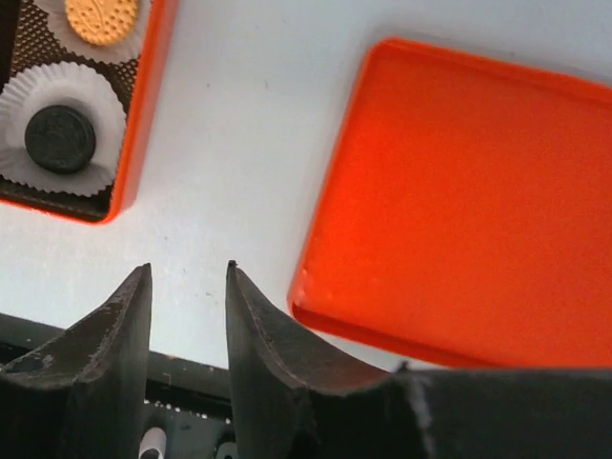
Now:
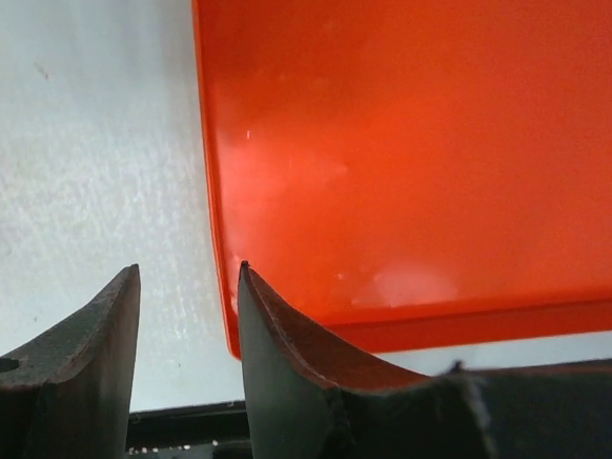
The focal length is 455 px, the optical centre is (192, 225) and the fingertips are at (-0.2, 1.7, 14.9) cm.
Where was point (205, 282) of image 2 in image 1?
[291, 253]
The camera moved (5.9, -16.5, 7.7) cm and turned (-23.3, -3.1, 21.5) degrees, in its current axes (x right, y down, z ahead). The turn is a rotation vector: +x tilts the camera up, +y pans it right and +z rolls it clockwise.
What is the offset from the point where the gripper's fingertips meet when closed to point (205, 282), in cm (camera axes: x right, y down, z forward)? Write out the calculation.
Match in image 1: (291, 253)
Lens distortion: small
Corrected for the turn = (291, 253) rotated by (23.3, 3.1, -21.5) degrees = (293, 16)
Disparity in y = 16 − 282 = -266 px
Pixels from centre = 16 − 225 = -209 px
Depth = (focal length × move down − pixels from centre × move ahead) / disparity = (455 × (-16.5) − (-209) × 7.7) / (-266) = (-7507.5 − (-1609.3)) / (-266) = -5898.2 / (-266) = 22.2 cm
Right of the camera = (x − centre x) × depth / focal length = (205 − 192) × 22.2 / 455 = 0.6 cm
Down from the camera = (y − centre y) × depth / focal length = (282 − 225) × 22.2 / 455 = 2.8 cm
From the fingertips = (right, down, depth) − fingertips = (0.6, 2.8, 22.2) − (-0.2, 1.7, 14.9) = (0.8, 1.1, 7.3) cm
Between the fingers? no
